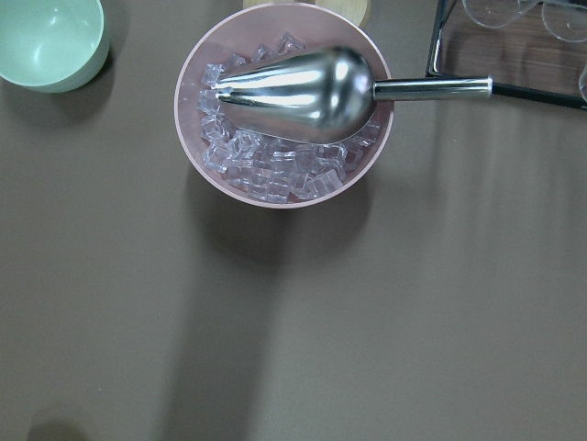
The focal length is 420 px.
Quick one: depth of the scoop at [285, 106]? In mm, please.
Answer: It's roughly 372 mm from the lens.
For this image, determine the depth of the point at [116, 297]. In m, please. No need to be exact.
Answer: The point at [116, 297] sits about 0.45 m away.
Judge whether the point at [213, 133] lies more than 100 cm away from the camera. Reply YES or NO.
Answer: NO
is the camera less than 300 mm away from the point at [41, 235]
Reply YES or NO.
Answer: NO
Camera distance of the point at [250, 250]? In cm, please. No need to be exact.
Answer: Roughly 45 cm from the viewpoint.
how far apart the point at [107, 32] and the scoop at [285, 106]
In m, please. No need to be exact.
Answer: That's roughly 0.24 m.
